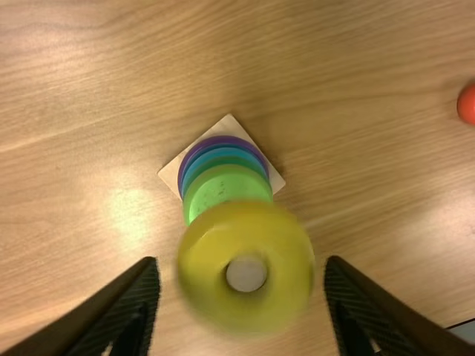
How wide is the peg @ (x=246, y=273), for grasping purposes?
1.4 centimeters
